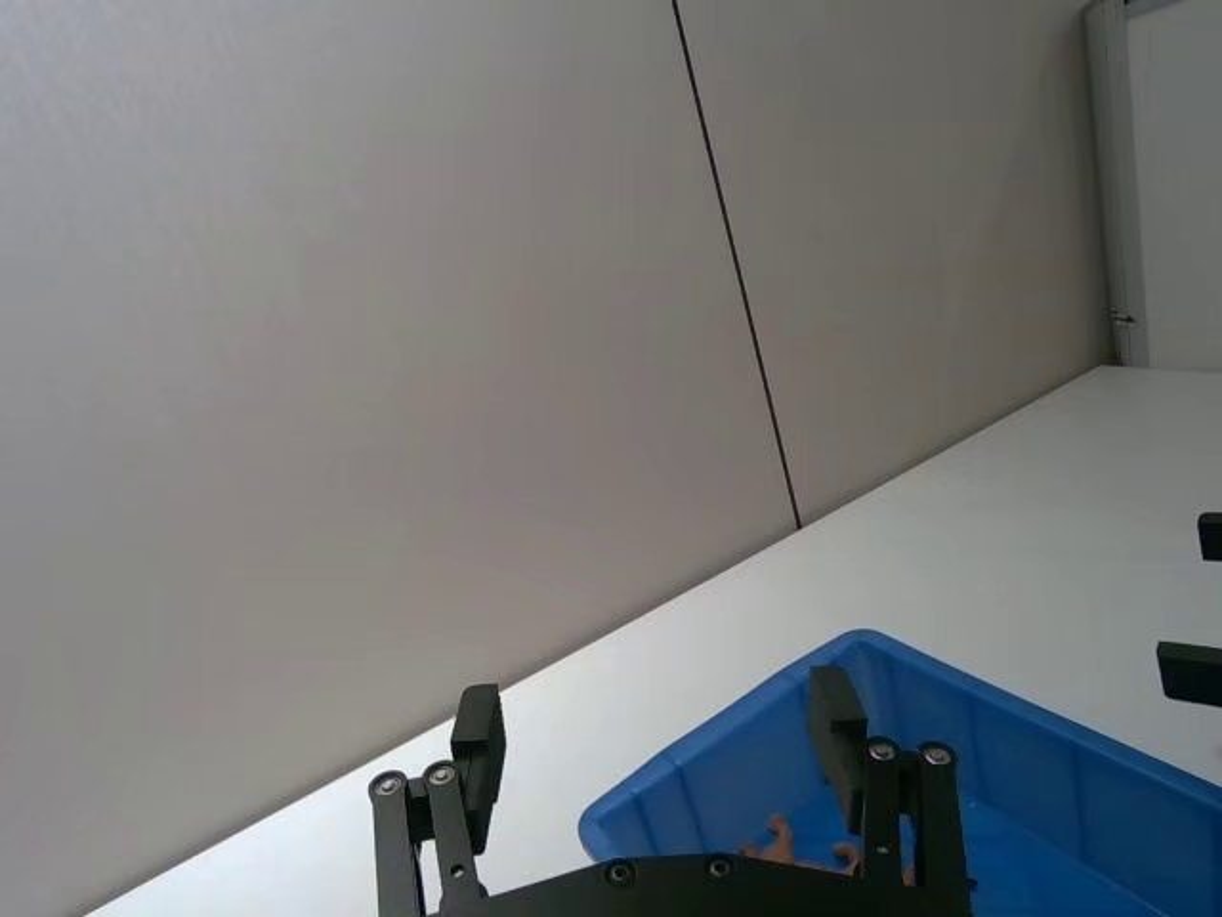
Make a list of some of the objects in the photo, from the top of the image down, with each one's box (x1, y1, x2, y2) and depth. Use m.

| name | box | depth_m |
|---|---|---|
| blue plastic bin | [580, 630, 1222, 917] | 0.303 |
| small orange-brown object | [743, 814, 915, 886] | 0.344 |

